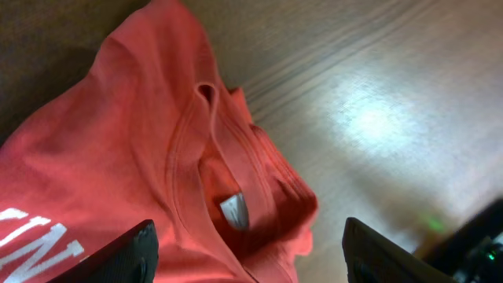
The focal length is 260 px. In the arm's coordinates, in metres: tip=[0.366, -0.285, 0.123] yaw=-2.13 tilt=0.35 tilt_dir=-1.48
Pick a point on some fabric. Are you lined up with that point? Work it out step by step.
Fabric: at (140, 149)
Where the gripper would land: (210, 150)
Gap right in the image ≈ -0.052 m
Gap up in the image ≈ 0.004 m
Image right, in the arm's axes = (cos(yaw), sin(yaw)) = (cos(-2.13), sin(-2.13)) = (-0.531, -0.848)
Image up, in the arm's axes = (-sin(yaw), cos(yaw)) = (0.848, -0.531)
Move = gap right · image right + gap up · image up = -0.052 · (-0.531, -0.848) + 0.004 · (0.848, -0.531) = (0.031, 0.042) m
New position = tip + move = (0.366, -0.285) + (0.031, 0.042) = (0.397, -0.243) m
Distance to move = √(0.031² + 0.042²) = 0.052 m
Lined up (within 0.02 m)? 0.052 ≥ 0.02, so no
